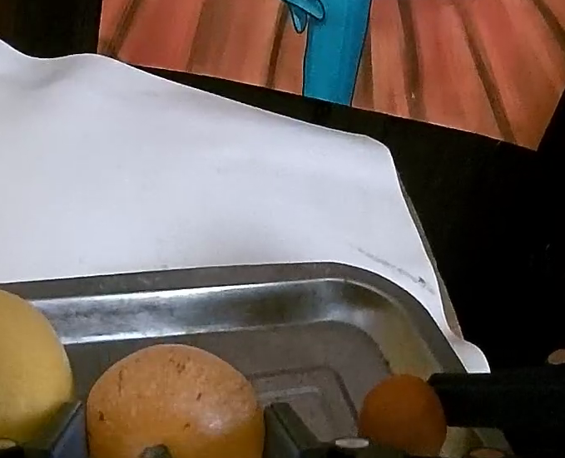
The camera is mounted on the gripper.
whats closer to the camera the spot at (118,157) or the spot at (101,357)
The spot at (101,357), it seems.
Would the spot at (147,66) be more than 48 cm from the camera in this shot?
Yes
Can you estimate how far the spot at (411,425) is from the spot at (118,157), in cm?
Approximately 23.5 cm.
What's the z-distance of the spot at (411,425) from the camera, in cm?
17.1 cm or so.
